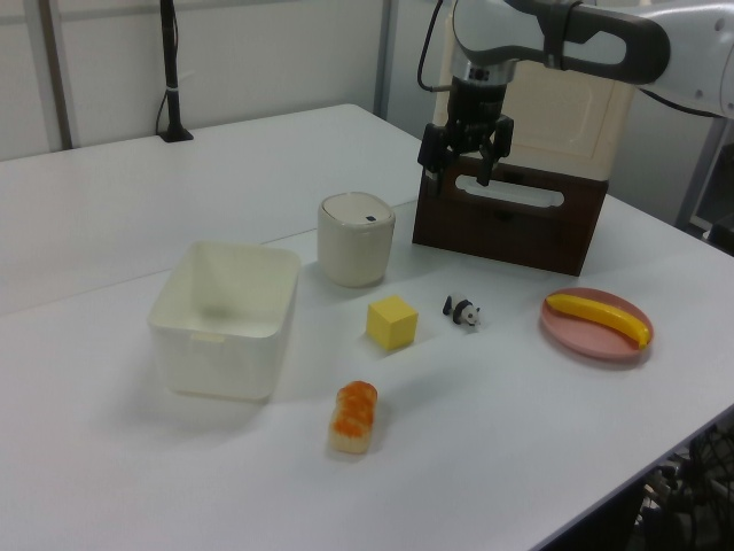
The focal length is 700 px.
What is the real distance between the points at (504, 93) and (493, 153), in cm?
10.4
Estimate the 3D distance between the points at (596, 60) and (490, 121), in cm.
27.2
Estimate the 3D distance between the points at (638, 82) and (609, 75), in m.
0.028
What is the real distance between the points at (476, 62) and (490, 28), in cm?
5.3
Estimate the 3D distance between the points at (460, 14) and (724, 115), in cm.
29.4
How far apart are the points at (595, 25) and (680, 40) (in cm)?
7.9
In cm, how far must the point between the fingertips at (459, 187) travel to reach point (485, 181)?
4.4
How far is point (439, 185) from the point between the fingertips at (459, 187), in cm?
5.1
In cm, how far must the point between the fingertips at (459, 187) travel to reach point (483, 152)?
6.3
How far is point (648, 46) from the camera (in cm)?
65.0
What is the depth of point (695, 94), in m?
0.659
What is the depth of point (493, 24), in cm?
74.8
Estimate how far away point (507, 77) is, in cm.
91.8
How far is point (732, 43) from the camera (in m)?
0.621
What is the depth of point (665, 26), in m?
0.646
